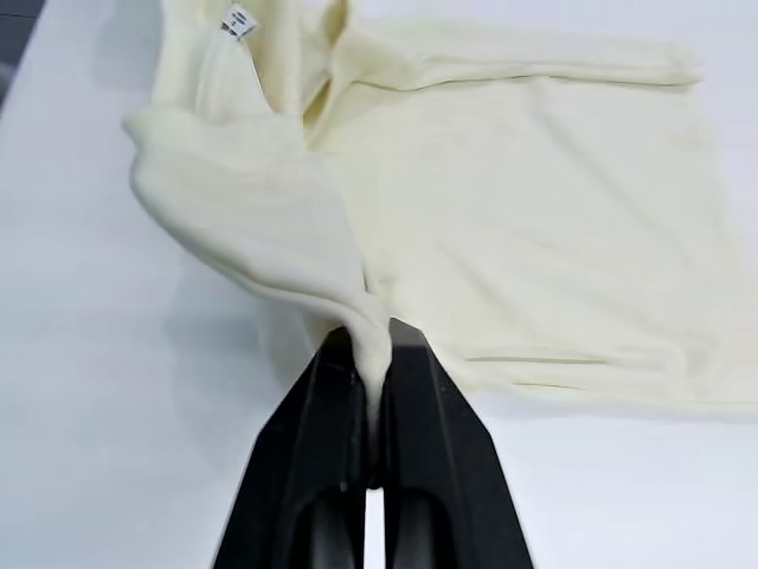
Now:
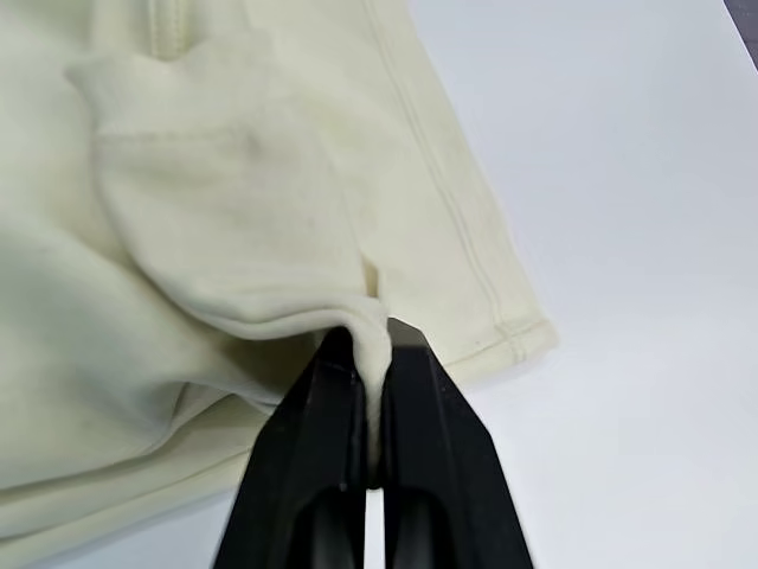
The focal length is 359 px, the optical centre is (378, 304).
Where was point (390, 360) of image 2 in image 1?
on the gripper
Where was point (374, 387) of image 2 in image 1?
moved
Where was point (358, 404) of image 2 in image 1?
on the gripper
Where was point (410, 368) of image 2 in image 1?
on the gripper
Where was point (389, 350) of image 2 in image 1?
on the gripper
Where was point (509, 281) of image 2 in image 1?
out of view
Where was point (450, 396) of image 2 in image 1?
on the gripper
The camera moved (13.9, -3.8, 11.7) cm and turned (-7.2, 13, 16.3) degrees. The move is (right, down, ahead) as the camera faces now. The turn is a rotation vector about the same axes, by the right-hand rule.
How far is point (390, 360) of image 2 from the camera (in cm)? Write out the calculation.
Same point in image 1: it moves with the camera, so can't triangulate
Depth ≈ 6.7 cm
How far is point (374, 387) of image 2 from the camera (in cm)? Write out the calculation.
Same point in image 1: it moved, so can't triangulate
Depth ≈ 6.5 cm
